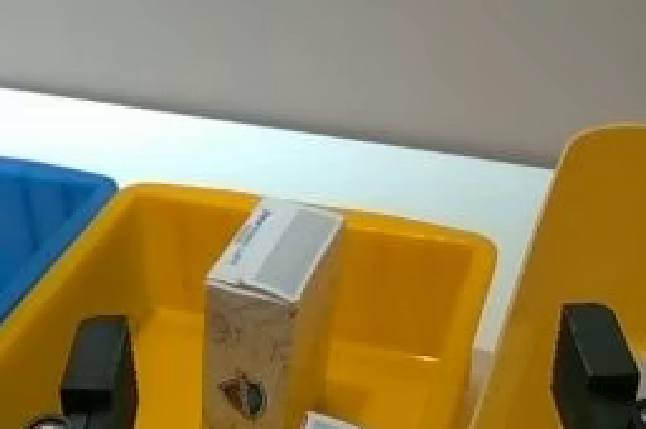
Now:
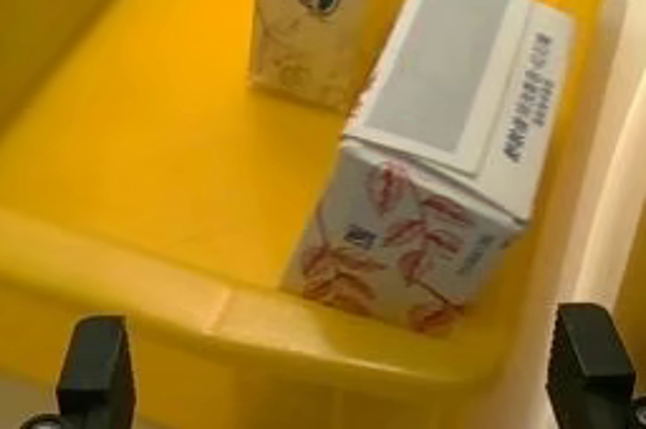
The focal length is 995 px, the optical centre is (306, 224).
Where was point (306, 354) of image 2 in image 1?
out of view
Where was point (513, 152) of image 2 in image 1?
out of view
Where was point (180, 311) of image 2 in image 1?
out of view
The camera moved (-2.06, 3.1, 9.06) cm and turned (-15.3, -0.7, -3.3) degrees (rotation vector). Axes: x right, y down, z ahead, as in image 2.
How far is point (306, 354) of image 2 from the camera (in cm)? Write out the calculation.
Same point in image 1: out of view, so can't triangulate
Estimated depth: about 18.5 cm
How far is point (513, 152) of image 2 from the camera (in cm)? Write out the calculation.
Same point in image 1: out of view, so can't triangulate
Estimated depth: about 17.3 cm
